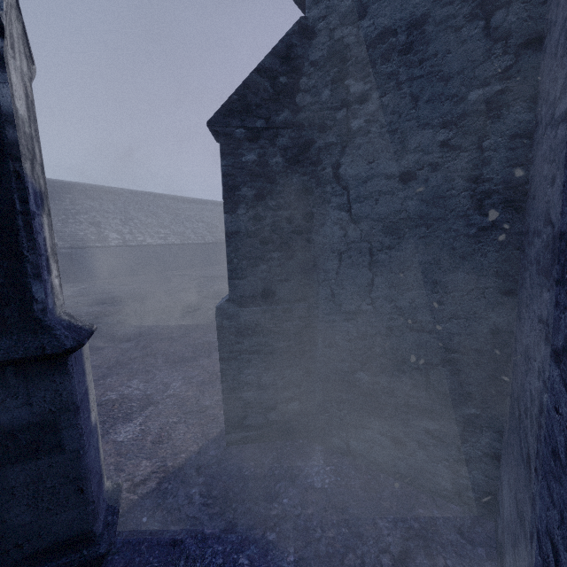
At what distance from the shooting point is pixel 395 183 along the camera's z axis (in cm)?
337

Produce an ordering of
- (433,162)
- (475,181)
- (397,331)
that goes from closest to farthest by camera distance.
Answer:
1. (475,181)
2. (433,162)
3. (397,331)

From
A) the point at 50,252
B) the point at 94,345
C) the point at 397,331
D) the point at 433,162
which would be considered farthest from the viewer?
the point at 94,345

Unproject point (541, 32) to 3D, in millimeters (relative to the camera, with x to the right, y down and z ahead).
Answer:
(2293, -2230, 2518)

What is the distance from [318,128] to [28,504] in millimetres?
5030

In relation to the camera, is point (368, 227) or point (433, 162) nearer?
point (433, 162)

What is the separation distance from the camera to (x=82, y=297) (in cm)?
1691

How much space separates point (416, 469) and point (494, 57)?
15.4 feet

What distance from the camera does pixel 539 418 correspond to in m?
1.72

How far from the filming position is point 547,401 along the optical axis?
61.6 inches

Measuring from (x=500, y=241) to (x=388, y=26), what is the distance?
2.68 m

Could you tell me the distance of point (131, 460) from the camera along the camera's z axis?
428 centimetres

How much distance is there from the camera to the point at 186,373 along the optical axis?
702 cm

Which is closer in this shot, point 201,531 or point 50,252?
point 50,252

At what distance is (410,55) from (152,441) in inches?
252

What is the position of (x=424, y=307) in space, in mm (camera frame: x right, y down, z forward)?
(1676, 289, 3363)

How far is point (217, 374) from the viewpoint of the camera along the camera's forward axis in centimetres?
695

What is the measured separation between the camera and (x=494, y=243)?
290 cm

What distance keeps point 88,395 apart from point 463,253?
13.9 feet

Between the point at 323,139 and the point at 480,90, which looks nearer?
the point at 480,90

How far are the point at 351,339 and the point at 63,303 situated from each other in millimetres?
3412

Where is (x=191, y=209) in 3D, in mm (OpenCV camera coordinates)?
(-12240, -9875, 37844)

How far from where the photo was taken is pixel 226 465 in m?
4.14
